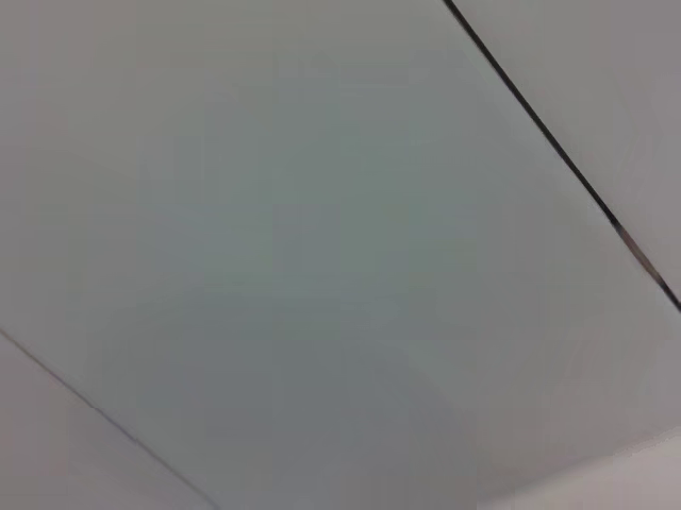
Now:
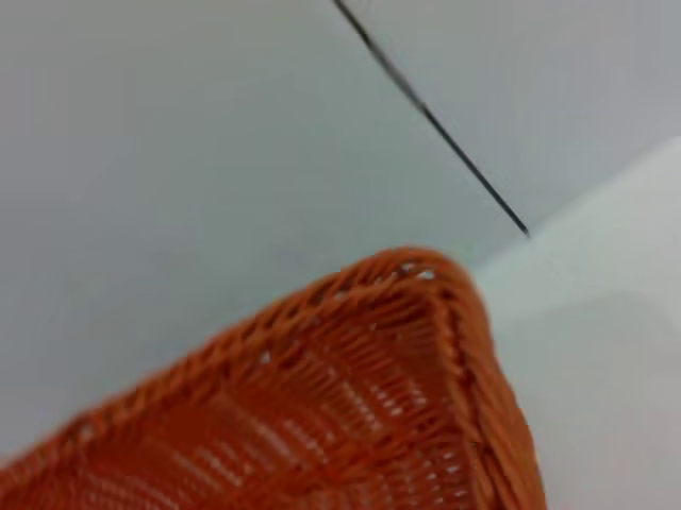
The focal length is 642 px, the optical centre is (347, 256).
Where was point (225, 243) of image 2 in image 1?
[445, 363]
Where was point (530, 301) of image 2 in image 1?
out of view
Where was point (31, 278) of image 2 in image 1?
[285, 367]
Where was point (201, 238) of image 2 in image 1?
[426, 355]
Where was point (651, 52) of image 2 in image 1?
out of view
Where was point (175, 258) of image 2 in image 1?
[401, 369]
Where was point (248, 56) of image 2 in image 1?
[496, 216]
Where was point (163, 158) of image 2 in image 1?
[409, 287]
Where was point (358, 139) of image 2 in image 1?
[581, 290]
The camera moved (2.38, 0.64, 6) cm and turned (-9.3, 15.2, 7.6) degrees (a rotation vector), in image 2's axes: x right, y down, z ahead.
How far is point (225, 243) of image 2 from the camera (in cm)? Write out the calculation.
In image 1: (445, 363)
Lens distortion: small
With the camera's turn undone = (445, 363) rotated by (9.3, -15.2, -7.6) degrees = (280, 255)
Parallax in x = 280 - 225 = 55 px
Pixels from centre = 280 - 347 = -67 px
Depth = (focal length * move right - pixels from centre * move ahead) / parallax = (642 * 2.38 - (-67) * 6) / 55 = (1527.96 - (-402)) / 55 = 1929.96 / 55 = 35.1 cm
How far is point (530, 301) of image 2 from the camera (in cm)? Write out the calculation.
In image 1: out of view, so can't triangulate
Depth by eye ~ 36.1 cm
